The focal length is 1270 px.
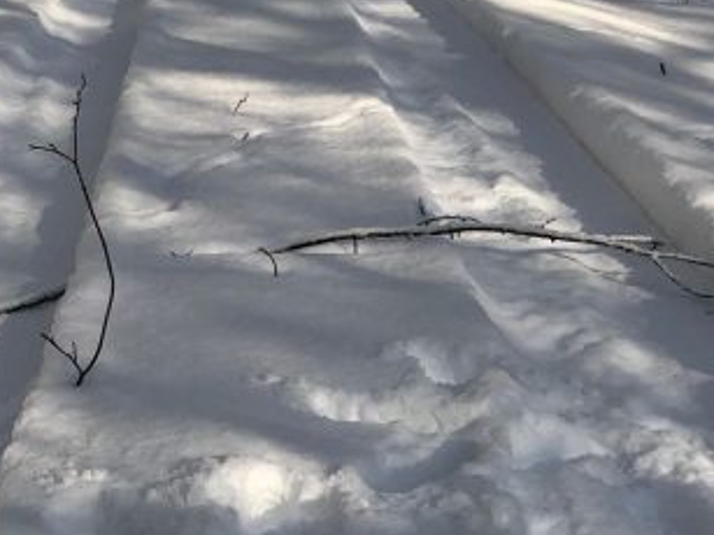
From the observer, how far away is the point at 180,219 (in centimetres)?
345

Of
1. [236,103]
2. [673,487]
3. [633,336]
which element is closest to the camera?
[673,487]

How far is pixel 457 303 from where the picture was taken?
2.95 meters

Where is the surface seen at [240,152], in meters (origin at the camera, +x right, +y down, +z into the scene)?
(-0.37, -0.36, 4.01)

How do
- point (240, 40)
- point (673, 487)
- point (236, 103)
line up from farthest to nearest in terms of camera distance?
point (240, 40) → point (236, 103) → point (673, 487)

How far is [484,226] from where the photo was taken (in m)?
3.19

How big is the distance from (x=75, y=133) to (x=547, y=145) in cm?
159

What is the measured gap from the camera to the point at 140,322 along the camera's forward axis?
111 inches

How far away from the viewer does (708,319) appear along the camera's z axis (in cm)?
318

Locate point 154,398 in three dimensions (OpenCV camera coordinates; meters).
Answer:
(-0.40, 0.26, 2.47)

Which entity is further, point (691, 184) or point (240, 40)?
point (240, 40)

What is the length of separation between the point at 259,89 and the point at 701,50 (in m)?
2.32

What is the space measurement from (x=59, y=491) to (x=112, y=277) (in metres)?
0.84

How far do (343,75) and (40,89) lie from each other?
3.78 ft

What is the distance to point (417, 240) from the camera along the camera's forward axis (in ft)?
10.9

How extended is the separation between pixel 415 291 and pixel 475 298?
0.46 feet

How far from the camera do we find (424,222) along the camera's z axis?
3.39 meters

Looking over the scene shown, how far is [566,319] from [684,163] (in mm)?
1265

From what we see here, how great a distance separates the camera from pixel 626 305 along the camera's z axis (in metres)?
3.17

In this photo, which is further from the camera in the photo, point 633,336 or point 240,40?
point 240,40

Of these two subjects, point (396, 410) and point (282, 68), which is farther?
point (282, 68)

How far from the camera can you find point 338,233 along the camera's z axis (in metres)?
3.26

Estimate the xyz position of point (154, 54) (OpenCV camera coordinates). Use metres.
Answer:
(-0.82, -0.86, 5.15)
